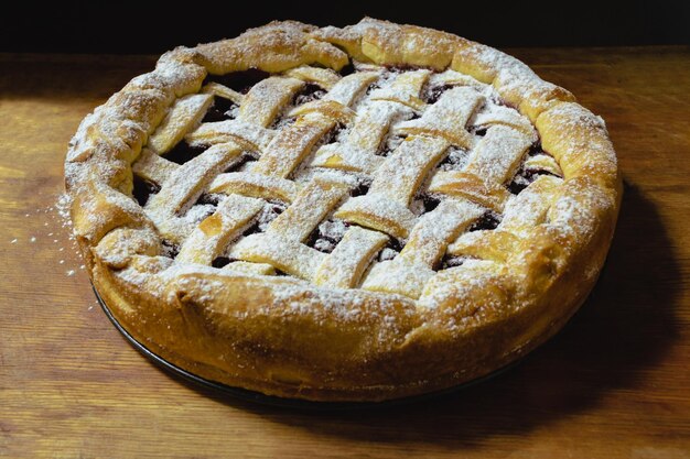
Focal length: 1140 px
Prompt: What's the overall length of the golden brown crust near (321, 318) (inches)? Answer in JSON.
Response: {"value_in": 9.7}

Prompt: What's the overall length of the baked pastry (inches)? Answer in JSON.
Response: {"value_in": 10.8}

